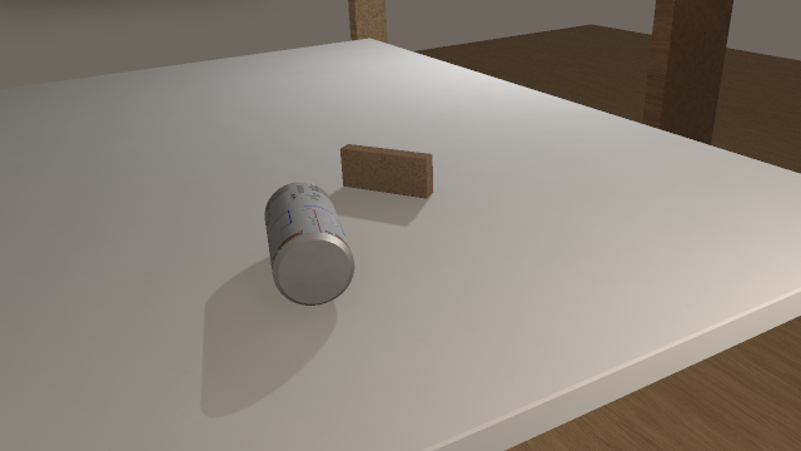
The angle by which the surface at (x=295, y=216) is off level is 13 degrees.
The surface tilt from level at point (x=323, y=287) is 90 degrees.
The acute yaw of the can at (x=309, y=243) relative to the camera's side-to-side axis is 77 degrees.
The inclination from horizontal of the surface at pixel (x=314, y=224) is 10 degrees.
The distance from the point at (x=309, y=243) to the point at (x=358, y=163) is 257 mm.
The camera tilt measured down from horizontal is 25 degrees.
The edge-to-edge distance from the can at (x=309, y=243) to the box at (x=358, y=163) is 125 mm.
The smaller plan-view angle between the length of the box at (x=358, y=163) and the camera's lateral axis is 26 degrees.
